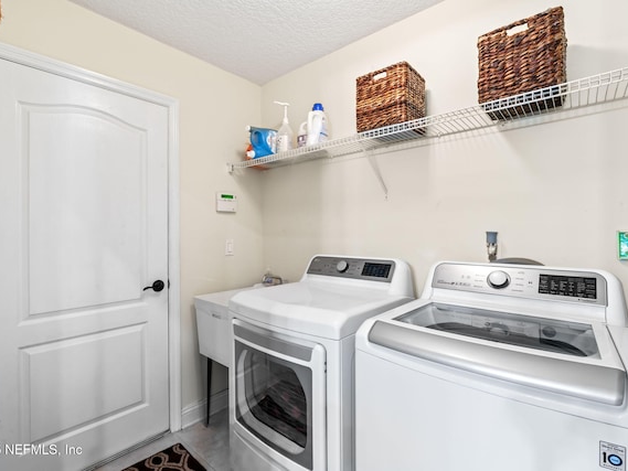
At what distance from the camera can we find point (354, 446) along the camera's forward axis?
122 centimetres

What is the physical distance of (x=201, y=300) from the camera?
6.77ft

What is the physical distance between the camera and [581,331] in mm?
1027

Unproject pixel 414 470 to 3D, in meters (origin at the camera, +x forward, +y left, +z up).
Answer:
(0.95, -0.30, -0.71)

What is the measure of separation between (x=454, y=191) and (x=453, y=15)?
895mm

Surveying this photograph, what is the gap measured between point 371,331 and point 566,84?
1.09 metres

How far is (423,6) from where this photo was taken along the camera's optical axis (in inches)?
66.6

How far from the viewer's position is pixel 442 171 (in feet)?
5.47

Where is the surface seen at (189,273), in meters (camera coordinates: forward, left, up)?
(2.16, 0.85, -0.26)

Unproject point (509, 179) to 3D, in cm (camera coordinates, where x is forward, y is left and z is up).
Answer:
(146, -90, 26)

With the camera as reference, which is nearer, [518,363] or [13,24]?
[518,363]

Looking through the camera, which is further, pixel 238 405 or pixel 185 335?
pixel 185 335

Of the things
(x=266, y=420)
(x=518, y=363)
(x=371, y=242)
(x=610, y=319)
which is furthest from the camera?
(x=371, y=242)

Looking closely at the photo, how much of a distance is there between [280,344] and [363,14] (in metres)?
1.78

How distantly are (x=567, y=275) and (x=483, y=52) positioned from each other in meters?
0.94

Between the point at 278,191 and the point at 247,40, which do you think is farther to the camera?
the point at 278,191

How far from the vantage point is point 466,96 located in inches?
62.1

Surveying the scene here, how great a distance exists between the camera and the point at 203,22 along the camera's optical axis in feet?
6.00

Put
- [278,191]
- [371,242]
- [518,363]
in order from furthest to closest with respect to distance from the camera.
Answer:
[278,191] > [371,242] > [518,363]

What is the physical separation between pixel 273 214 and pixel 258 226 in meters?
0.17

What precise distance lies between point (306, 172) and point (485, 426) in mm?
1819

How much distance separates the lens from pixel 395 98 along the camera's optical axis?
1.52 meters

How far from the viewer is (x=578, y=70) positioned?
4.30ft
